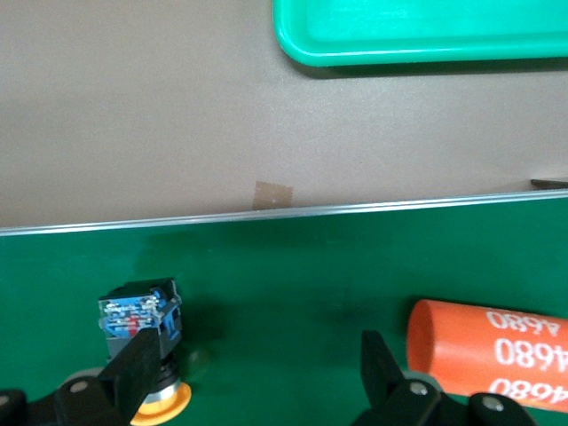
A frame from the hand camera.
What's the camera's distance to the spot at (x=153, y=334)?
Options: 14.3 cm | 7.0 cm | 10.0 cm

14.3 cm

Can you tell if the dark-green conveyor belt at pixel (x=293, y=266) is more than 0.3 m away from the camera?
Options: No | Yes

No

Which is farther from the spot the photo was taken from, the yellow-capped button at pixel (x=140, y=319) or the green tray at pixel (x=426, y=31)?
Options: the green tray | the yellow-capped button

the green tray

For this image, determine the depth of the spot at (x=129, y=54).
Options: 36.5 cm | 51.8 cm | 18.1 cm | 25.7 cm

25.7 cm

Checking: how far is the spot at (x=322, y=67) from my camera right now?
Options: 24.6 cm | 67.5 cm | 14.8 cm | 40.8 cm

24.6 cm

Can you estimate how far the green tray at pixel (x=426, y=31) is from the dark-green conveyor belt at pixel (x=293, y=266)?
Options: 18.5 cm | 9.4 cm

18.5 cm

